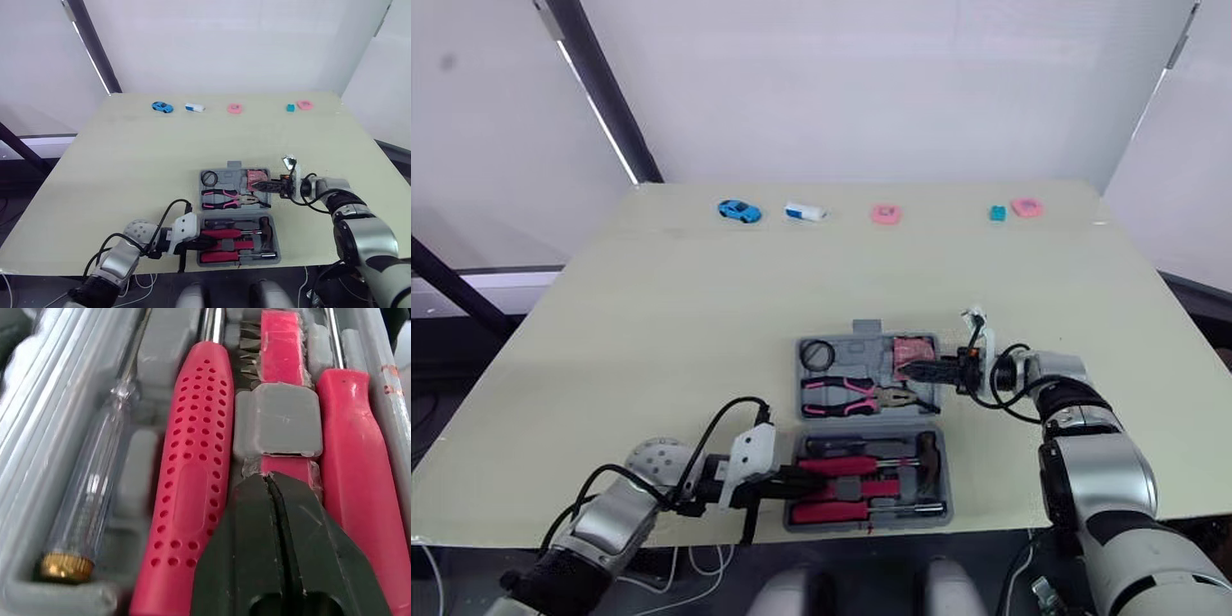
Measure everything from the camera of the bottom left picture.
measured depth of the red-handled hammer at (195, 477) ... 10 centimetres
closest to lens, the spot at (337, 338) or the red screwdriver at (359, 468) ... the red screwdriver at (359, 468)
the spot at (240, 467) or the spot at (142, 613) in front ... the spot at (142, 613)
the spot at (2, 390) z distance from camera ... 10 centimetres
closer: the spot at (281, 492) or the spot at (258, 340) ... the spot at (281, 492)
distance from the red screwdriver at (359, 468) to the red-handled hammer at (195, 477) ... 5 centimetres
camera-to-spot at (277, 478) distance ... 9 centimetres
